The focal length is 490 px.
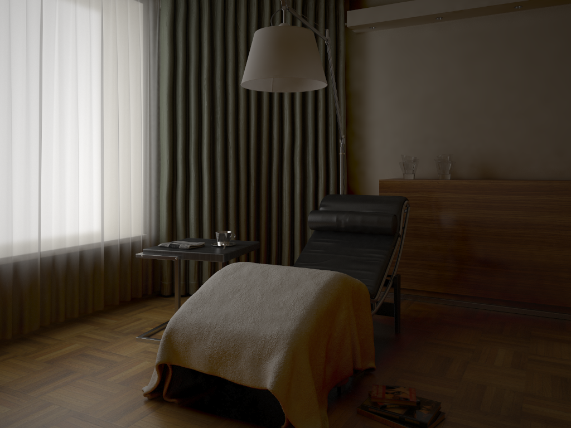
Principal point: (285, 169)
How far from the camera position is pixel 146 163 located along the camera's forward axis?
12.1 ft

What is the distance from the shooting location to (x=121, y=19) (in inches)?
137

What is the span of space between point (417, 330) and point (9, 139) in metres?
2.60

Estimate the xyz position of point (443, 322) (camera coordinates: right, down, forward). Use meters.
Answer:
(1.00, 0.97, 3.13)

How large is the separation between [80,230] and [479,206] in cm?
269

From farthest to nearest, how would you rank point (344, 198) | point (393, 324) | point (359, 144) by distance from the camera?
point (359, 144)
point (344, 198)
point (393, 324)

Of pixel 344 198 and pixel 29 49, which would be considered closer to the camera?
pixel 29 49

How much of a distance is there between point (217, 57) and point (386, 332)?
7.68 ft

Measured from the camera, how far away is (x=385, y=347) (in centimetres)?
269

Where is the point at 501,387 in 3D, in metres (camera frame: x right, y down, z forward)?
(0.96, 0.97, 2.20)

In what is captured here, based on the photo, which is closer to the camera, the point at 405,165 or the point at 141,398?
the point at 141,398

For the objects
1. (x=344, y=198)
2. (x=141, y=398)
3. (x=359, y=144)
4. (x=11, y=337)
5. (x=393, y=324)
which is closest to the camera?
(x=141, y=398)

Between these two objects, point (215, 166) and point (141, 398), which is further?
point (215, 166)

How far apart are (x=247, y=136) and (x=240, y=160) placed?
0.22 metres

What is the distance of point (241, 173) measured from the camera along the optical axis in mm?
3893

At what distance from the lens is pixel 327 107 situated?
13.6ft

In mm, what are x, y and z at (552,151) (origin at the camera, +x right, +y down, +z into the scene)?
(1954, -130, 3600)

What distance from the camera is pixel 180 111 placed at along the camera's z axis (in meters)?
3.73

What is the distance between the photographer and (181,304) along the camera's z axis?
11.6 feet

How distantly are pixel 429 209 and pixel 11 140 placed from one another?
108 inches

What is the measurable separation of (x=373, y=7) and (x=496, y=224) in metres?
1.95

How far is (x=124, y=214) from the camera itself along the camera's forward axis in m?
3.49

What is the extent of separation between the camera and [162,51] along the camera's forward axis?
3741 mm
